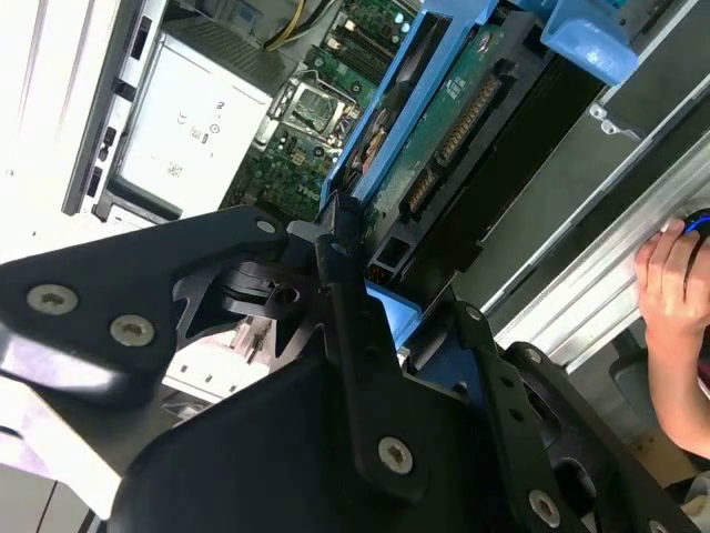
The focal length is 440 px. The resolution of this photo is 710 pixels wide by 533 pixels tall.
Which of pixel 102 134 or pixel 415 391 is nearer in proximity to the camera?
pixel 415 391

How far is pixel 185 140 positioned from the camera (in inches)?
12.38

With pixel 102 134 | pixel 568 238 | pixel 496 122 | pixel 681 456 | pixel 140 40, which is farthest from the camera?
pixel 681 456

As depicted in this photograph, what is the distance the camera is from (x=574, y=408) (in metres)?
0.104

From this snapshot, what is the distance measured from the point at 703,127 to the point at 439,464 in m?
0.332

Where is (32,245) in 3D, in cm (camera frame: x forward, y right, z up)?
(55.4, -40.7, 2.4)

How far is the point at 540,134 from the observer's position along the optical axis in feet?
0.358

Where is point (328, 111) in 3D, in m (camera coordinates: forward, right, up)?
(0.436, -0.024, 0.151)

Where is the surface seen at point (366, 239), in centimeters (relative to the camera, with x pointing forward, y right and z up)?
(13.3, 0.4, 0.8)

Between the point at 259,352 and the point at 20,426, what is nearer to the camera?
the point at 20,426

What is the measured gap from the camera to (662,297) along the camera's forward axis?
0.509 meters

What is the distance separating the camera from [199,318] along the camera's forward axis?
100mm

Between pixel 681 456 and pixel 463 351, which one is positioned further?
pixel 681 456

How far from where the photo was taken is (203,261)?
8.9 cm

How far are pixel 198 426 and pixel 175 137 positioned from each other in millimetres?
295

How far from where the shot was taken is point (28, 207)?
52.3cm

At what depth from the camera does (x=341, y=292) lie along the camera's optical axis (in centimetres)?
9.4

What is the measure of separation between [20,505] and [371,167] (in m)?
1.431

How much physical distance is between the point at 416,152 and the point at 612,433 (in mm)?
86

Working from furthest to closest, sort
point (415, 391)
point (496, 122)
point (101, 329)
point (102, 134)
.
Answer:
point (102, 134) > point (496, 122) > point (415, 391) > point (101, 329)

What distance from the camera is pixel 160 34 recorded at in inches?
10.90

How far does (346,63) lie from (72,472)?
41.3 cm
